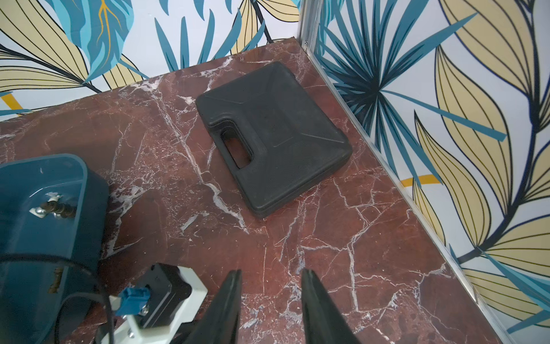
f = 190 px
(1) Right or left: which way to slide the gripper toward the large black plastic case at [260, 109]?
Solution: left
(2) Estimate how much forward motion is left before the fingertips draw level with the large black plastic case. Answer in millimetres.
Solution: around 280 mm
